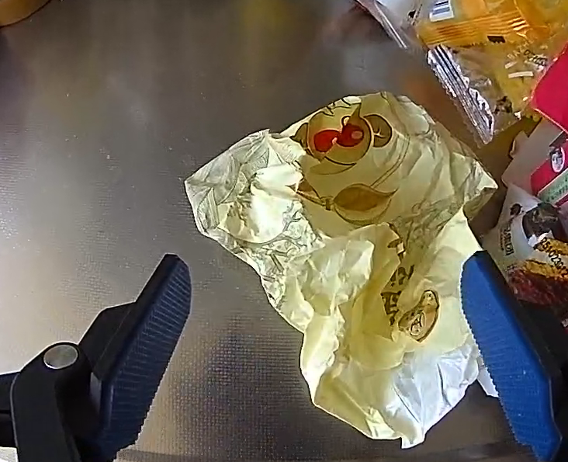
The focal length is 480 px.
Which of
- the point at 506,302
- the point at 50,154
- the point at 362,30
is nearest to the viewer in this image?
the point at 506,302

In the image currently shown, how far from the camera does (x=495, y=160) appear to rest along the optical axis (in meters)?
0.21

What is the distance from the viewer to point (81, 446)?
6.5 cm

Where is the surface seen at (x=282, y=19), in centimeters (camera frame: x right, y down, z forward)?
(-0.2, -11.2, 23.7)

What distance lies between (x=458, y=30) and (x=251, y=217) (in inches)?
4.55

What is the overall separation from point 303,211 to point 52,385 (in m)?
0.09

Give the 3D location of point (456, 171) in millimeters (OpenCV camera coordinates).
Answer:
(67, -22, 177)

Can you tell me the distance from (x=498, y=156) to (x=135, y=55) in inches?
7.57

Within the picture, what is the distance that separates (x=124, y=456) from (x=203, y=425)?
0.04 m

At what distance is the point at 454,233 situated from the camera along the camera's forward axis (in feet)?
0.50

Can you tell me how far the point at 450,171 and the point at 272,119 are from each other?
3.44 inches

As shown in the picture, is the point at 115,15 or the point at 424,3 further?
the point at 115,15

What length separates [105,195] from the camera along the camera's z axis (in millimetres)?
207

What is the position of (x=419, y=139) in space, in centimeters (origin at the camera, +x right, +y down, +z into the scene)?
(5.2, -3.5, 17.7)

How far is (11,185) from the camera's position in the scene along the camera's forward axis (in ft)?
0.68

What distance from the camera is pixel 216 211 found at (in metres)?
0.16

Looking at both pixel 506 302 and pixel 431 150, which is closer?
pixel 506 302

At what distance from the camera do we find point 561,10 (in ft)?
0.48

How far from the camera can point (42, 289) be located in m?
0.19

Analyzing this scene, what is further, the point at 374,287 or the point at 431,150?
the point at 431,150

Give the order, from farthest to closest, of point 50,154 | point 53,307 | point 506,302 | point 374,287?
point 50,154 > point 53,307 > point 374,287 > point 506,302

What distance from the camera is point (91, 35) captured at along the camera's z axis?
234mm

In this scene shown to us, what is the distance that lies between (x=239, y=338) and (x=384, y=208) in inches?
3.06
